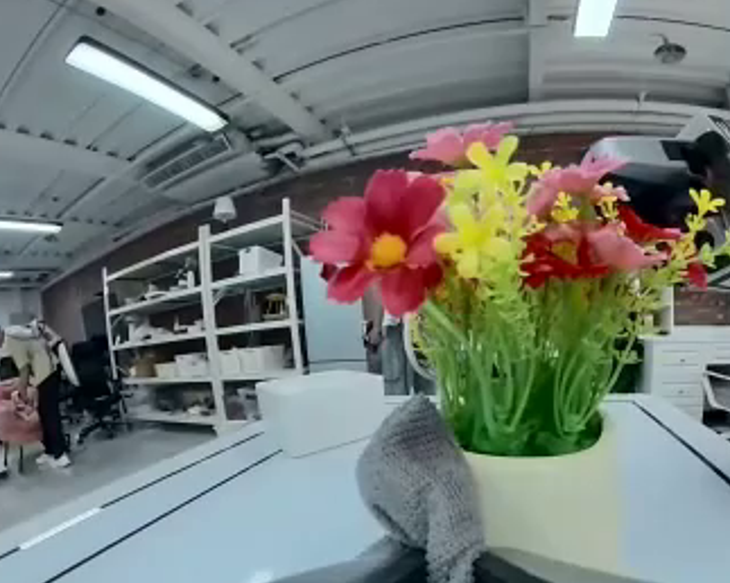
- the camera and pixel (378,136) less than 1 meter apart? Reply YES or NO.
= NO.
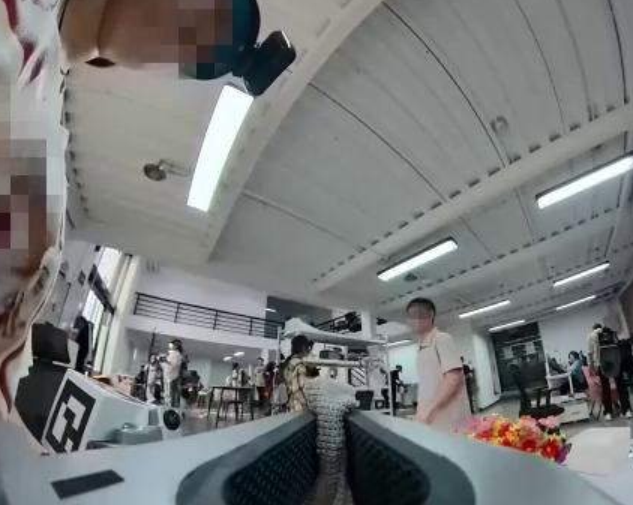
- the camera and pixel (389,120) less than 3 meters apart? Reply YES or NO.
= YES.
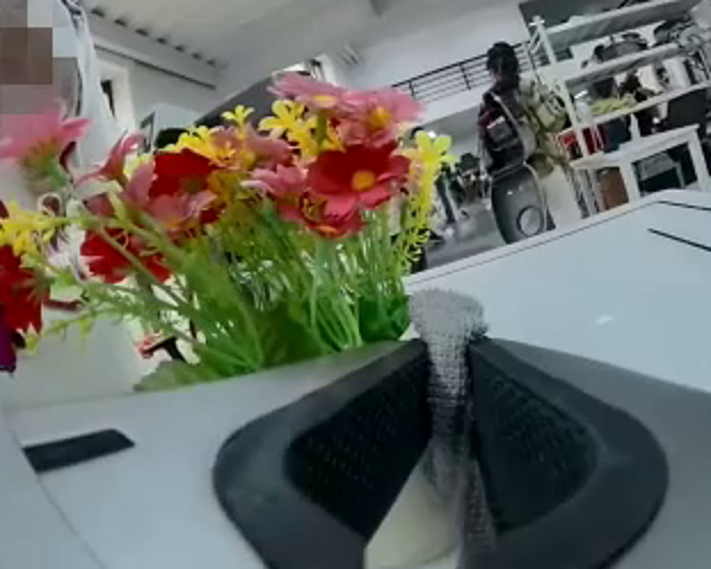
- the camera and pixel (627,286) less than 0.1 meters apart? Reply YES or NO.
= NO.
